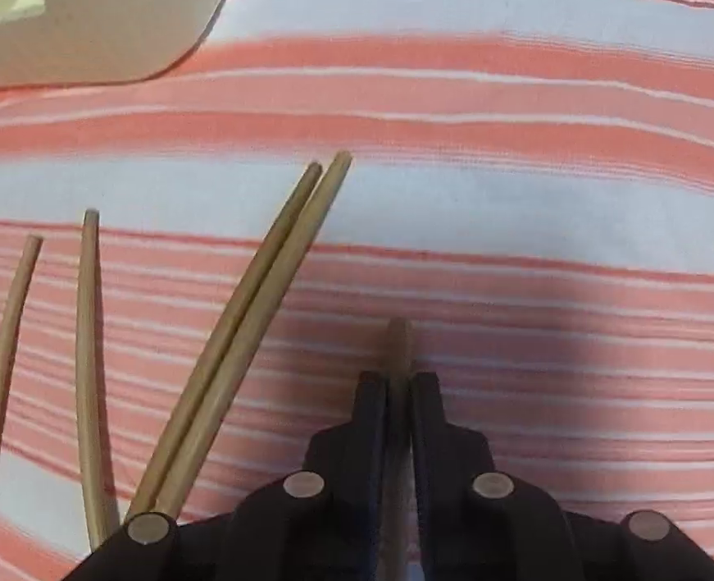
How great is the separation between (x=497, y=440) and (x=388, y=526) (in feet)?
0.119

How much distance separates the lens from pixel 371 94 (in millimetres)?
151

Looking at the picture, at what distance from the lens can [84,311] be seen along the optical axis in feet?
0.484

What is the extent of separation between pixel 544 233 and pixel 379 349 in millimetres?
55

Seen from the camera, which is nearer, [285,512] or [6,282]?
[285,512]

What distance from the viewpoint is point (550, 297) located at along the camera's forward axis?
5.03 inches

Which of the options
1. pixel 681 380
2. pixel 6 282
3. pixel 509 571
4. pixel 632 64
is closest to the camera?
pixel 509 571

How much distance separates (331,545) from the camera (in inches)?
2.88

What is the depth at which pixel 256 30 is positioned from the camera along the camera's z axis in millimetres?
168

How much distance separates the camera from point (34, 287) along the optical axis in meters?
0.155

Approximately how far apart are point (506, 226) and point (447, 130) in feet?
0.114

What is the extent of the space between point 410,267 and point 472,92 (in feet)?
0.197

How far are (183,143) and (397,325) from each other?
95mm

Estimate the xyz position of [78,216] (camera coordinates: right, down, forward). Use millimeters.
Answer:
(-100, -25, 160)

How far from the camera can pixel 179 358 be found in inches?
5.55

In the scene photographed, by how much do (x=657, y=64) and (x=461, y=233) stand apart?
94 mm

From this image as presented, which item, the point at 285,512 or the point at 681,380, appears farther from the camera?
the point at 681,380

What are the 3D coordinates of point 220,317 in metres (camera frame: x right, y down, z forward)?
(-0.040, 0.008, 0.142)

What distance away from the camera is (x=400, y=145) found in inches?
5.72

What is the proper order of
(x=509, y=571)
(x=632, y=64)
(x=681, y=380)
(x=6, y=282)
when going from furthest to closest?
1. (x=6, y=282)
2. (x=632, y=64)
3. (x=681, y=380)
4. (x=509, y=571)

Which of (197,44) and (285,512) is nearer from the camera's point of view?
(285,512)

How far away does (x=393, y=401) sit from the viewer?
0.124 meters

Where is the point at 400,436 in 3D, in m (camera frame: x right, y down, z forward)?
(0.010, 0.037, 0.123)
